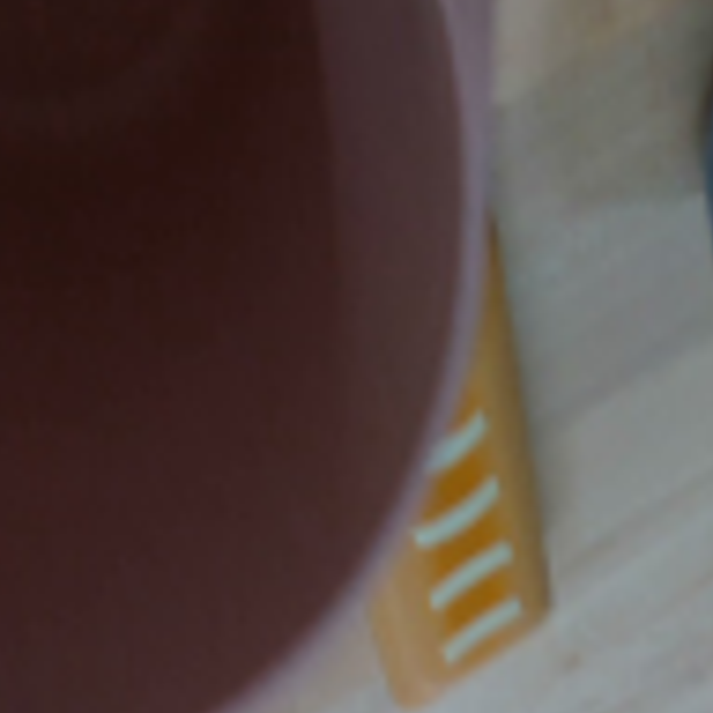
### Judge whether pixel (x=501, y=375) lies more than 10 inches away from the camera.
no

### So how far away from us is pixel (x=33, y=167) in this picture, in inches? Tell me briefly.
The depth is 5.9 inches.

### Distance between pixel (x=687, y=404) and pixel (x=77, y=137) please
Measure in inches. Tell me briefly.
Looks like 6.9 inches.

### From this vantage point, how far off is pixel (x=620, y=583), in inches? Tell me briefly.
Estimated at 11.0 inches.

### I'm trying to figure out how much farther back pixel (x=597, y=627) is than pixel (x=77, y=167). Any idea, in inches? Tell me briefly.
Pixel (x=597, y=627) is farther by 5.2 inches.

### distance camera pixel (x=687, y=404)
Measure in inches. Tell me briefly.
The camera is 10.1 inches from pixel (x=687, y=404).

